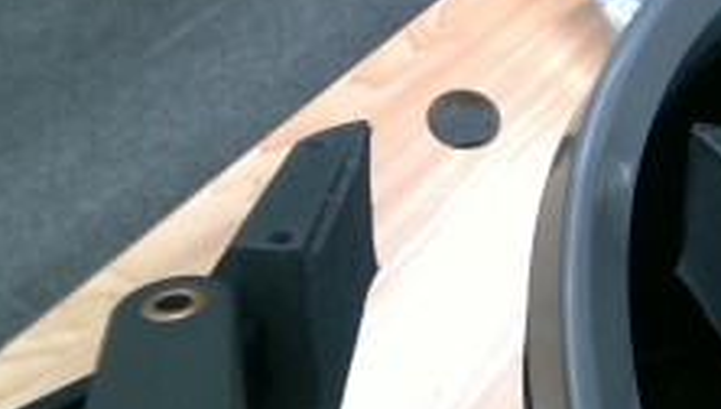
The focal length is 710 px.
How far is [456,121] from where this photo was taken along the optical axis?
467 millimetres

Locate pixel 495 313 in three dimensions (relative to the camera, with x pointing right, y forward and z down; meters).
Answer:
(0.077, 0.399, 0.061)

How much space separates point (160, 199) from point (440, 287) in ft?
2.931

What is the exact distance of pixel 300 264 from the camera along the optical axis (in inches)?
2.89

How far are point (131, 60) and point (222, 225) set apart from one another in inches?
40.85

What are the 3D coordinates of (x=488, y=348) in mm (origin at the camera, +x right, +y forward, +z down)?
(71, 389, 79)

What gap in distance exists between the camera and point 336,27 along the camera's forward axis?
138.9cm

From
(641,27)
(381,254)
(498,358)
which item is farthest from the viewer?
(381,254)

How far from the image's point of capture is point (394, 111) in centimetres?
47.3

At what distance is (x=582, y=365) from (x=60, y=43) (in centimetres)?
148.5

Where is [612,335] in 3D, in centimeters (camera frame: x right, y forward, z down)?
(3.1, 8.6, 1.6)

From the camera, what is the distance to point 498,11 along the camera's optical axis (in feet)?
1.689

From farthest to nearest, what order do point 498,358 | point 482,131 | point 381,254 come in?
point 482,131, point 381,254, point 498,358

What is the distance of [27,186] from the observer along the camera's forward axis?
49.20 inches

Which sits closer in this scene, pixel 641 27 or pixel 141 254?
pixel 641 27

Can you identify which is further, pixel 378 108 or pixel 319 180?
pixel 378 108

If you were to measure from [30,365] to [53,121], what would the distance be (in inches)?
39.55

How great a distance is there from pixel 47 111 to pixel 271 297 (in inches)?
53.97

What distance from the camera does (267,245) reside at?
0.243ft

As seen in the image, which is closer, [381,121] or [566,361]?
[566,361]

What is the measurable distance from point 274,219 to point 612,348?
0.142 ft

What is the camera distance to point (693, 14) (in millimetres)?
131

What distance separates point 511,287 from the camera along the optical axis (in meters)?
0.406
